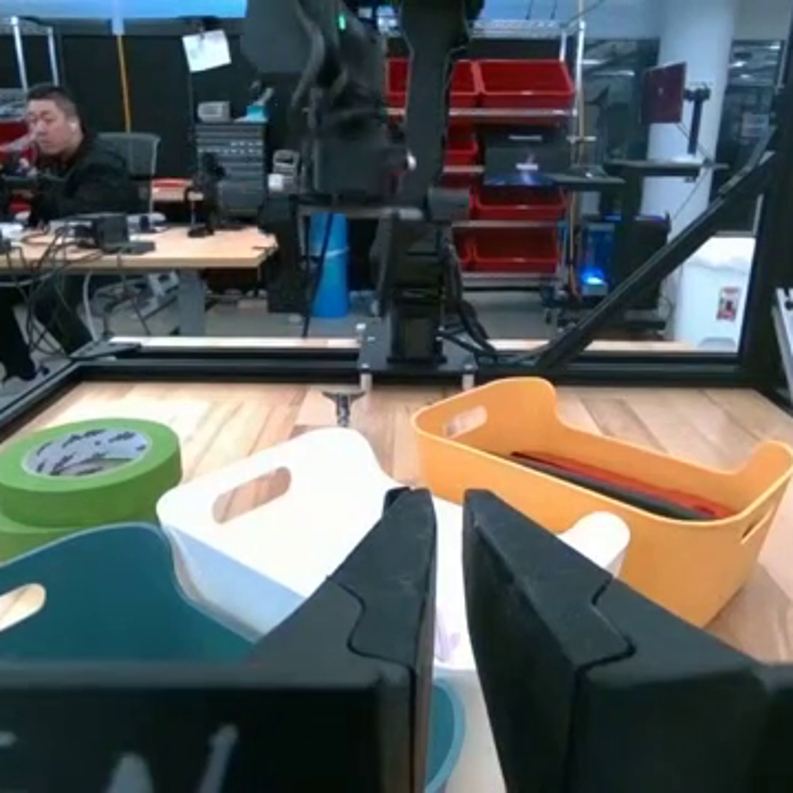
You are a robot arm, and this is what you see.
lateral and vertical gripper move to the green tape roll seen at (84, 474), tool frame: left by 20.3 centimetres and down by 14.1 centimetres
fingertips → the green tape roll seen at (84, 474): 39.7 centimetres
